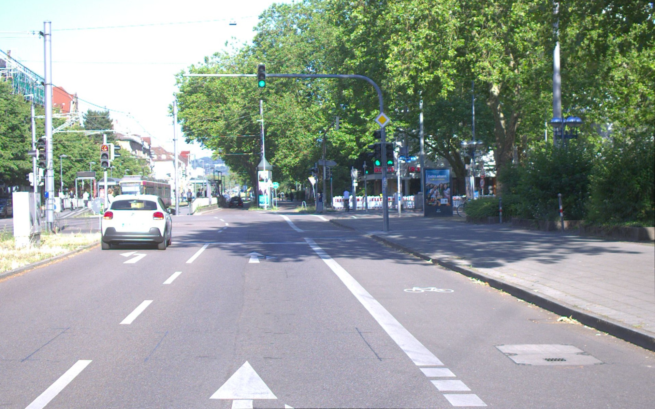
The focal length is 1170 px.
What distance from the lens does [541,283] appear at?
19.2m

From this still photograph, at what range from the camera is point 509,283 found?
64.4ft

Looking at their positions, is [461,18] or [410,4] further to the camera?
[461,18]

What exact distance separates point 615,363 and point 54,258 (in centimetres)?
1812

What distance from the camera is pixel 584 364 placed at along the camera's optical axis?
11.1 meters

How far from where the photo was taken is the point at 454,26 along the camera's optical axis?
174 ft

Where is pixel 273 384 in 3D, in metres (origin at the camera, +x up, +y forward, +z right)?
(-1.55, 9.90, -0.44)

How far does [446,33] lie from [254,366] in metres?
42.6

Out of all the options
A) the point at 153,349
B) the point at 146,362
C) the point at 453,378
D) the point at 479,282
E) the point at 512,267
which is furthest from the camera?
the point at 512,267

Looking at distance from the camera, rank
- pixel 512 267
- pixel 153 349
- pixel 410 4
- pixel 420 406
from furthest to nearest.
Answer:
pixel 410 4 > pixel 512 267 > pixel 153 349 > pixel 420 406

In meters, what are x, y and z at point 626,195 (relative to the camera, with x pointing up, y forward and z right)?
(0.11, 29.22, 7.52)

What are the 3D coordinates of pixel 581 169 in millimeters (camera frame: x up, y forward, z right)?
(927, 35568, 7800)

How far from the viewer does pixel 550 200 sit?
119 feet

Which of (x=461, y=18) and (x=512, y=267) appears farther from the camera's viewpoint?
(x=461, y=18)

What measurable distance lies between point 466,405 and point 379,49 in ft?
166

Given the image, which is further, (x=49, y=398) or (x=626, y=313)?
(x=626, y=313)

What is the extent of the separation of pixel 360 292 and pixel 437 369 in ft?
27.5

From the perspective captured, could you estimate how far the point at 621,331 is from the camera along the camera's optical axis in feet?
42.6

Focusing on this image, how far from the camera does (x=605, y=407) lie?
29.1ft

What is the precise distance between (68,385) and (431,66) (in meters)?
44.5

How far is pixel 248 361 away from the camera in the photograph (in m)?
11.2

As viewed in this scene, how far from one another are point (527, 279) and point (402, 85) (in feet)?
117

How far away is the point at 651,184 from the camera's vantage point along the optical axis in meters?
28.6
